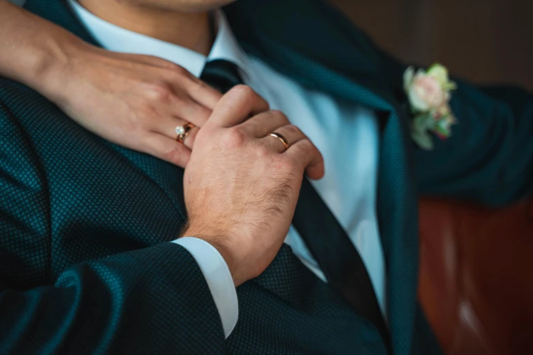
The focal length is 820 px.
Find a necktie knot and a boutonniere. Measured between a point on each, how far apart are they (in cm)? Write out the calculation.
Necktie knot: pixel (221, 75), depth: about 75.4 cm
Boutonniere: pixel (429, 103), depth: about 88.5 cm
Gap across the image: about 21.9 cm
Depth gap = 88.5 - 75.4 = 13.1 cm
Total distance = sqrt(gap across the image^2 + depth gap^2) = sqrt(21.9^2 + 13.1^2) = 25.5 cm
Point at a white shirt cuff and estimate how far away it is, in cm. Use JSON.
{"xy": [215, 279], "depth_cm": 59.0}
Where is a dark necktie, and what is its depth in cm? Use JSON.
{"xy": [319, 229], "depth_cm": 70.9}
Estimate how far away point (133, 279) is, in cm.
56.8
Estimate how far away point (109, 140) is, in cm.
67.5
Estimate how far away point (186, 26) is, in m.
0.780
